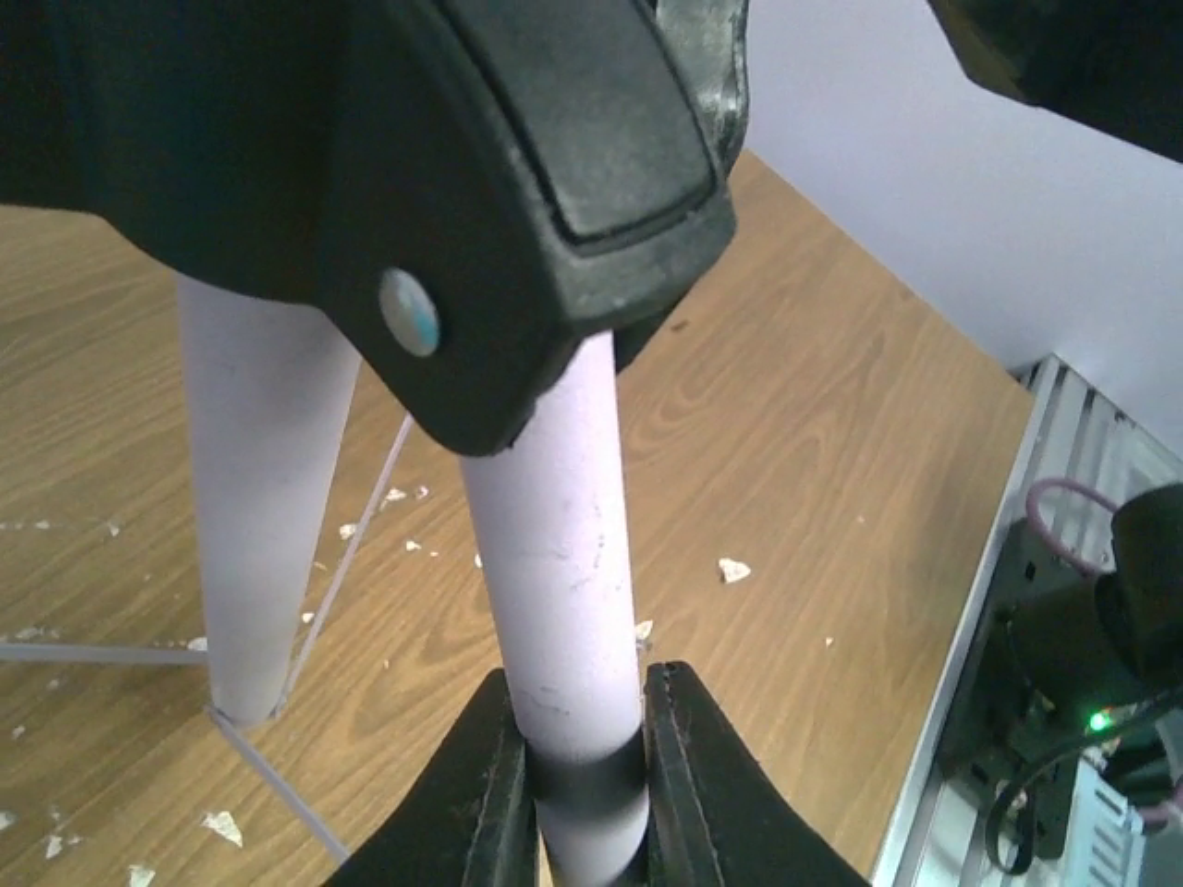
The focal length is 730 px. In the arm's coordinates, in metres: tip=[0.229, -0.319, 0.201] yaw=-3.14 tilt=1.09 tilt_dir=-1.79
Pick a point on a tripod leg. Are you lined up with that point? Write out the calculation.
Tripod leg: pixel (548, 498)
Spot straight below the gripper: (594, 711)
Error right in the picture ≈ -0.021 m
Error up in the picture ≈ 0.004 m
Picture right, in the arm's axes = (cos(yaw), sin(yaw)) = (cos(-3.14), sin(-3.14)) = (-1.000, -0.002)
Picture up, in the arm's axes = (-sin(yaw), cos(yaw)) = (0.002, -1.000)
Move = error right × picture right + error up × picture up = -0.021 × (-1.000, -0.002) + 0.004 × (0.002, -1.000) = (0.021, -0.004) m
New position = tip + move = (0.229, -0.319) + (0.021, -0.004) = (0.250, -0.323) m
Distance to move = √(0.021² + (-0.004)²) = 0.021 m
Lined up (within 0.02 m)? 0.021 ≥ 0.02, so no
